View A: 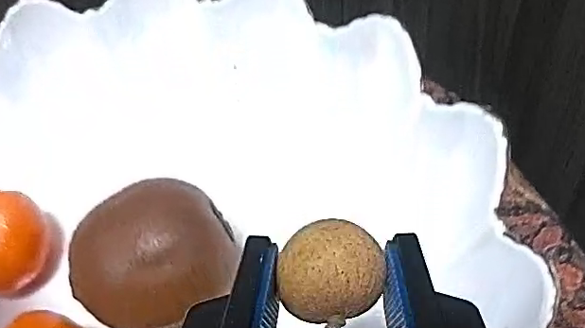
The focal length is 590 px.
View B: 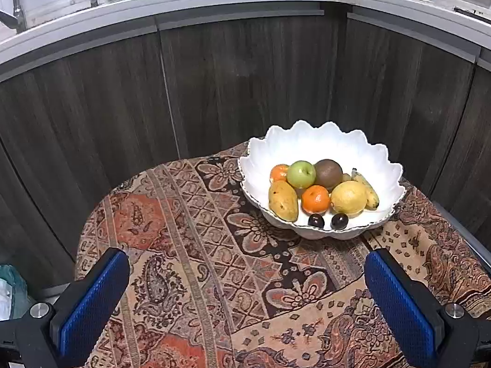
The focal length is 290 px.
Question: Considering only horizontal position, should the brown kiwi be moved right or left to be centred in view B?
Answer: Left.

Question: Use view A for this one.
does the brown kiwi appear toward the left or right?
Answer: Left.

